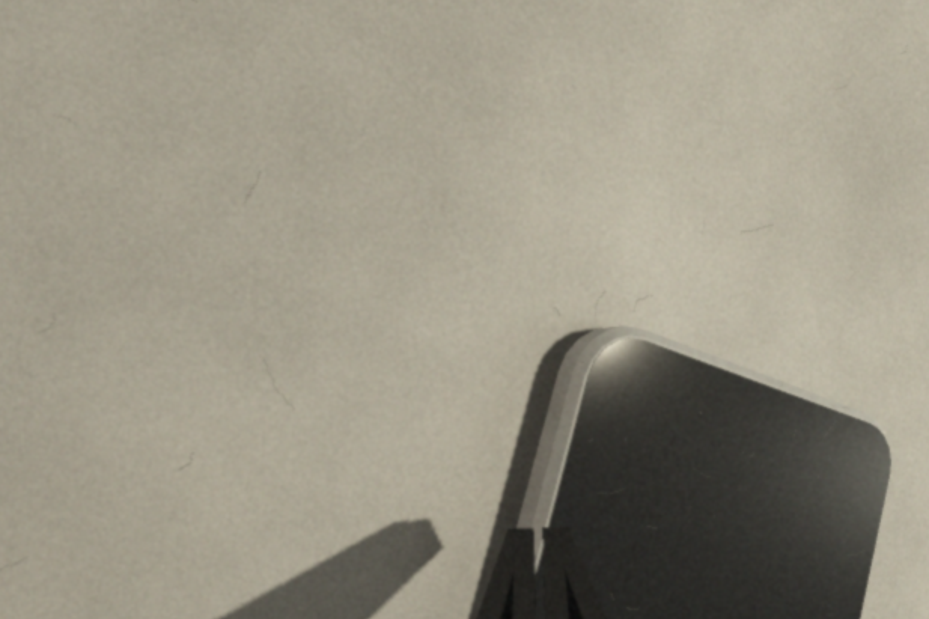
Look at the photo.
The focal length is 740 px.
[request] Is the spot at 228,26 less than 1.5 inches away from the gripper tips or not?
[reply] No.
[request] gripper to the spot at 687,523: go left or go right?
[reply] The spot at 687,523? right.
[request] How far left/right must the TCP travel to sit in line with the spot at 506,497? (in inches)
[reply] Roughly 0.2 inches left.
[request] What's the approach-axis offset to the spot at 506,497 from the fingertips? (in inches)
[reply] It's 0.7 inches.
